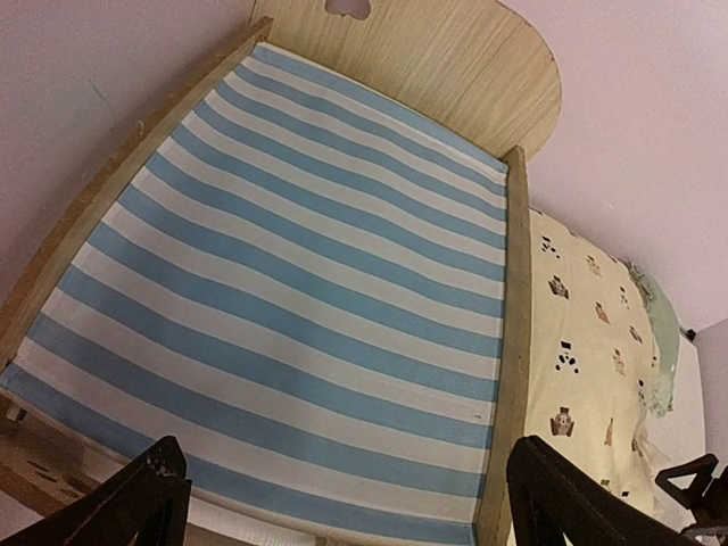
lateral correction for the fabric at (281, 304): left
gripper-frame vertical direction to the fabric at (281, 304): down
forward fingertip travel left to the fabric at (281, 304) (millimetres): 171
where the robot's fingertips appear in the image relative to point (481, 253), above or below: below
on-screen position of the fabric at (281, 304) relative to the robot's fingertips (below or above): above
